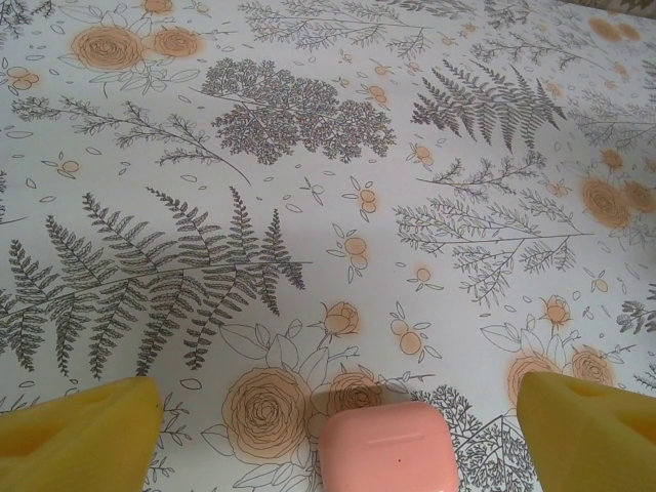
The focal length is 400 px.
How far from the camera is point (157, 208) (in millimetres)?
208

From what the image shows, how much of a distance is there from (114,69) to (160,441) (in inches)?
8.44

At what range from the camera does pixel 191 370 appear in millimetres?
178

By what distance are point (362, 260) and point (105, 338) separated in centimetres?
13.2

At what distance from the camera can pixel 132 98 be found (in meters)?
0.236

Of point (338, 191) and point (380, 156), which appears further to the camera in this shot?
point (380, 156)

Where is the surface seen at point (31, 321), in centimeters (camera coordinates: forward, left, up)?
(17.0, 12.9, -3.2)

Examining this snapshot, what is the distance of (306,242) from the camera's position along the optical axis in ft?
0.729

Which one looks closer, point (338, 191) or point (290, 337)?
point (290, 337)

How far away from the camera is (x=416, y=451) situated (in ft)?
0.546

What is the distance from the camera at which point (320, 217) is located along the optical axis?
232mm

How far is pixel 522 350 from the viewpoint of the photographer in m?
0.226

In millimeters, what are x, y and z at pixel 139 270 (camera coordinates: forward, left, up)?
(192, 92, -11)

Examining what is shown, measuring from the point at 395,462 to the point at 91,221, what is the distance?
0.589 feet

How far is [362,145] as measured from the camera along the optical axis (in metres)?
0.266

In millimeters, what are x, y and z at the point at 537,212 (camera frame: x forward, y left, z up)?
(281, -146, 24)

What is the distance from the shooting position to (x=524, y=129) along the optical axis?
1.055ft

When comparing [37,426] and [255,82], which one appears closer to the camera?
[37,426]

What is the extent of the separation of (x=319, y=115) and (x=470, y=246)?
132 millimetres

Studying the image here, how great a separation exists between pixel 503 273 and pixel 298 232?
0.131 meters

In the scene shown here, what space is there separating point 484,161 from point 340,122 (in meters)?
0.110

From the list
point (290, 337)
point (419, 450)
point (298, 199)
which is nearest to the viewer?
point (419, 450)

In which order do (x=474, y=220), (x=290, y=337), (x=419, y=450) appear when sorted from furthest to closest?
(x=474, y=220), (x=290, y=337), (x=419, y=450)
